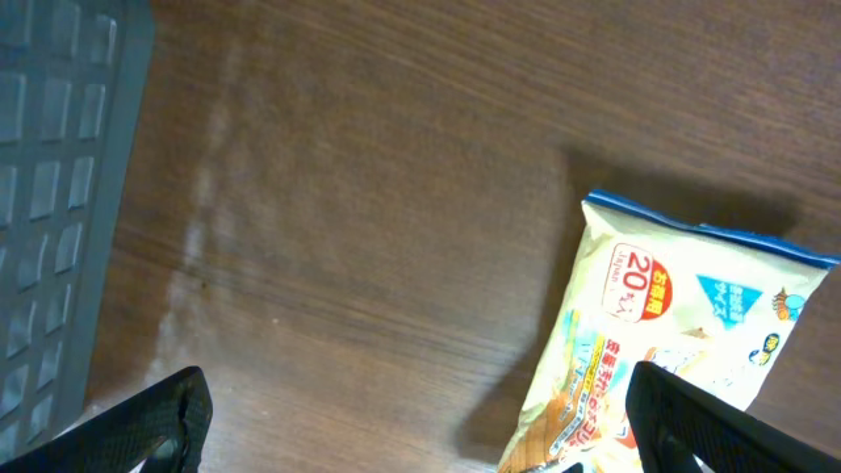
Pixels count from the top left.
Is the yellow snack bag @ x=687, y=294 to the gripper's left or to its right? Answer in JSON.
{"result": "right"}

Quick check: fingertips to the yellow snack bag, along the approach axis, how far in inches? No need to be exact. Answer in JSON.
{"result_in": 4}

